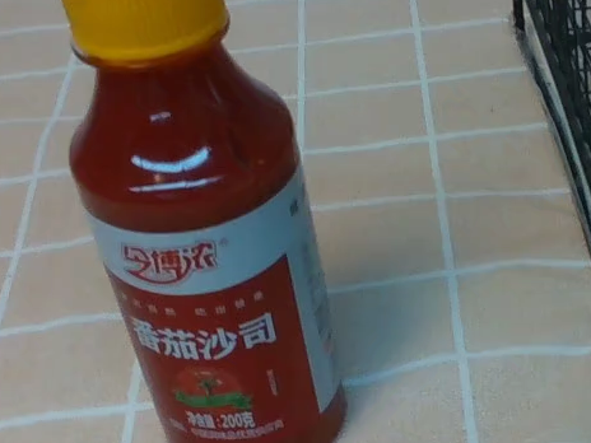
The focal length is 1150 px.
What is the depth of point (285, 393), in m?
0.288
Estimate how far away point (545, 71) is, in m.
0.433
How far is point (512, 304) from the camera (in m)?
0.346
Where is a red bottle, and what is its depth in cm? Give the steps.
Pixel: (199, 224)
Endpoints: (77, 188), (289, 114)
Apparent size = sqrt((289 - 77)^2 + (188 - 114)^2) = 225 px
Actual size: about 4.9 cm
Depth = focal length * actual size / apparent size = 1150 * 4.9 / 225 = 25.0 cm
